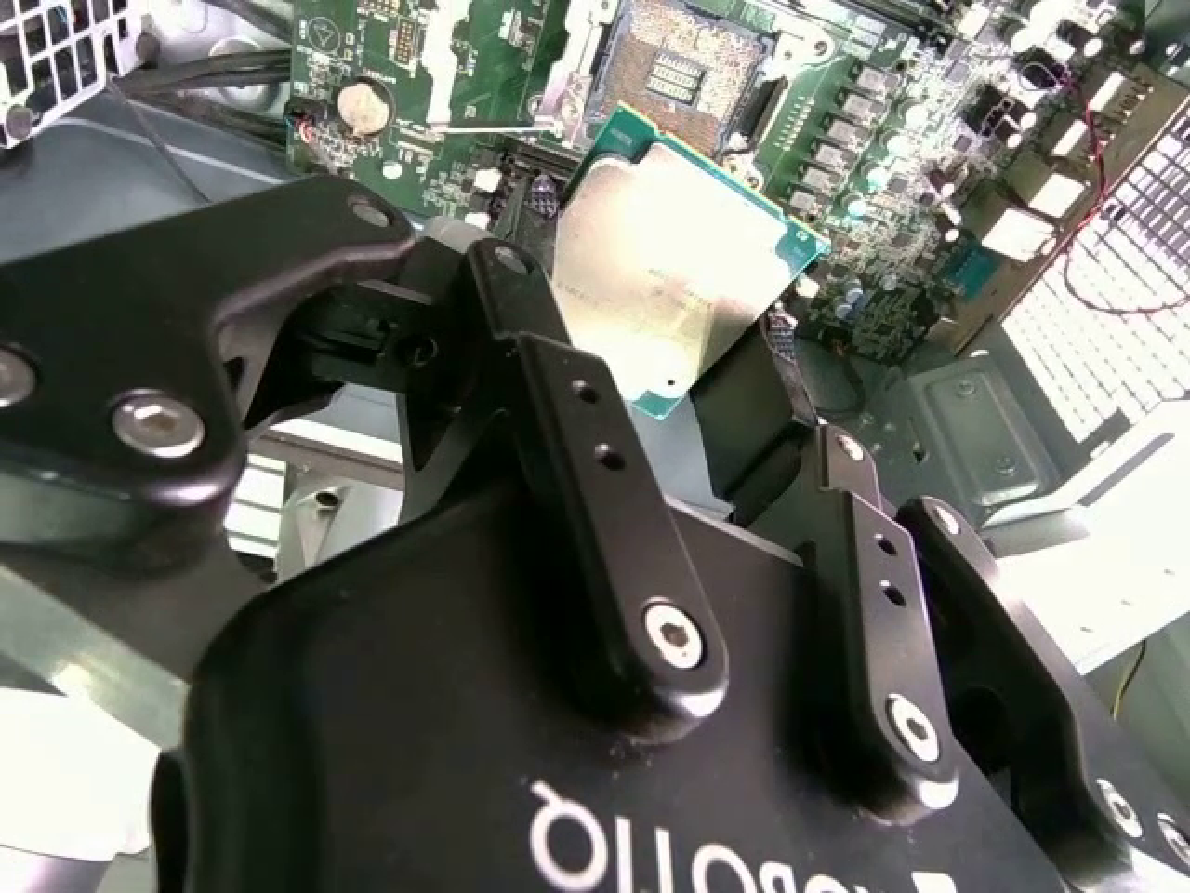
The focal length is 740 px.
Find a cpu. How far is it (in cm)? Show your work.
Pixel: (674, 261)
Opposite edges: (563, 208), (743, 331)
Span in the image = √((743 − 563)² + (331 − 208)²) = 218 px
Real span ≈ 4.5 cm
Depth = focal length × real span / span in the image = 740 × 4.5 / 218 = 15.3 cm
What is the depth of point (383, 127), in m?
0.30
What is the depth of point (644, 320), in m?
0.15
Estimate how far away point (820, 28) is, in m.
0.27
